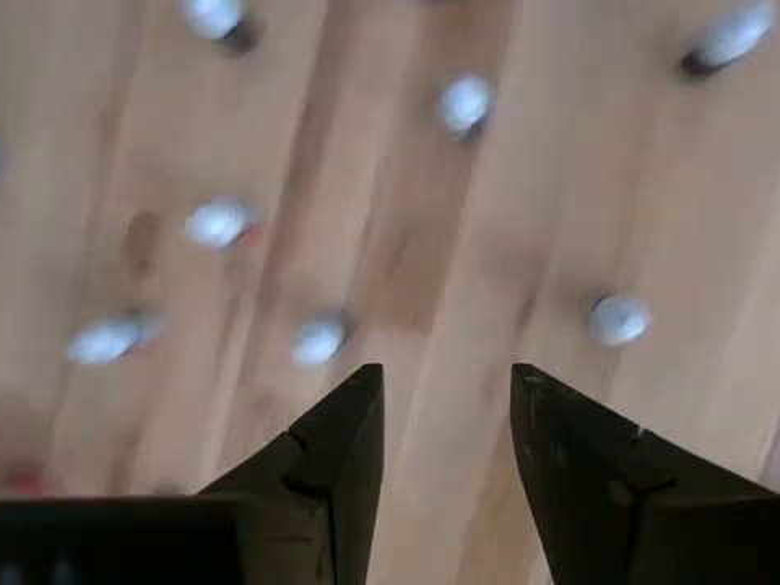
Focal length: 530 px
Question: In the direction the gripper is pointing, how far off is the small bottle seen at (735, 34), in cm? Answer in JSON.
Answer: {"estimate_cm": 12.1}

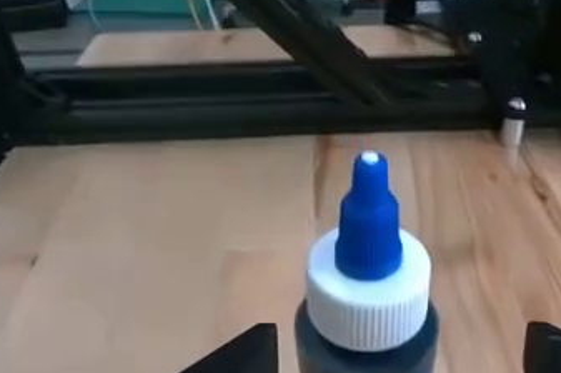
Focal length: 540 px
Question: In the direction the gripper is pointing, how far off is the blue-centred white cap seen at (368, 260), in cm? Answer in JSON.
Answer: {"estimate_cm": 0.5}

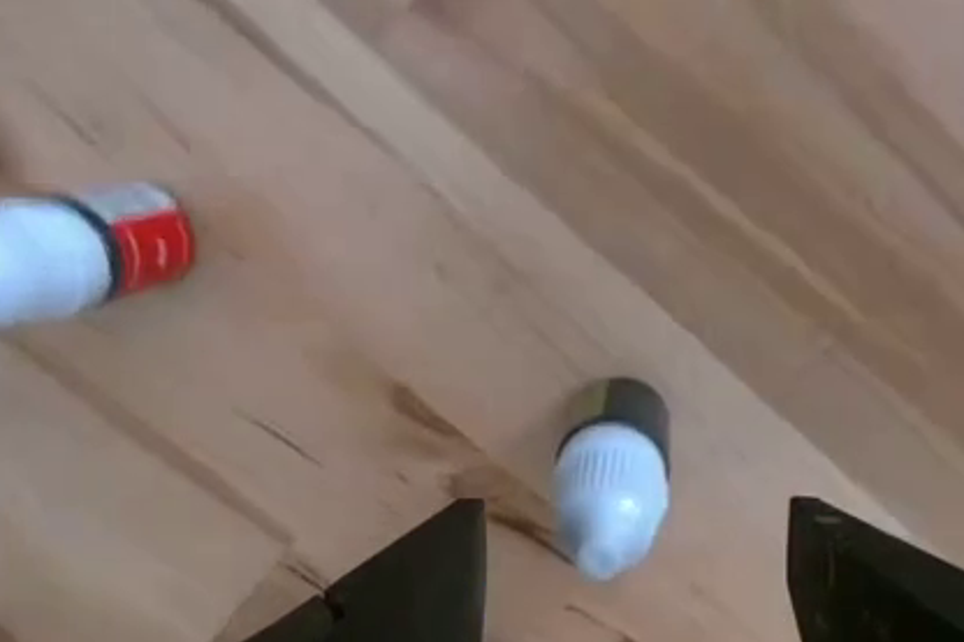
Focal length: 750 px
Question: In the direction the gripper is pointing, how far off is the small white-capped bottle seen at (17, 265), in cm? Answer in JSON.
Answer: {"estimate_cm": 0.8}

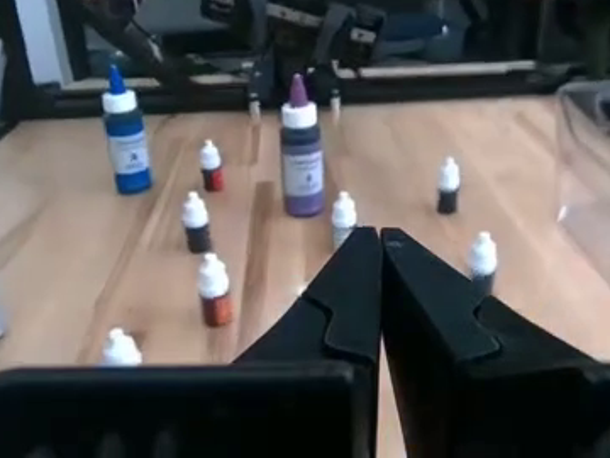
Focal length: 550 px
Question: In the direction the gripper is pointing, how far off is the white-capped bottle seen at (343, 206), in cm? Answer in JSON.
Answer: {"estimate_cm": 27.4}

